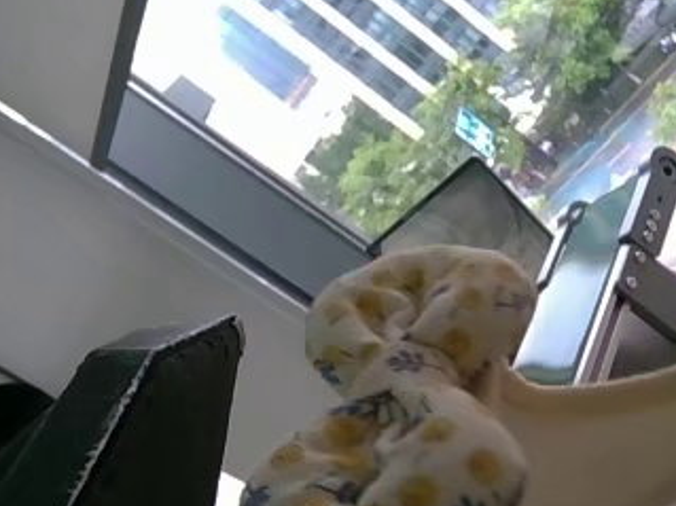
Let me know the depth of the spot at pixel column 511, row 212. about 91.3cm
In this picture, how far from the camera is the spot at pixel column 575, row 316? about 58.8cm
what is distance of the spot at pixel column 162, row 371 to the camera about 7.8cm
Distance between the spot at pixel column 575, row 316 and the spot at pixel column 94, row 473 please about 55.8cm
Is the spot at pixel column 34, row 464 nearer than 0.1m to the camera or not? yes
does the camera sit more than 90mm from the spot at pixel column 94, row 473 no
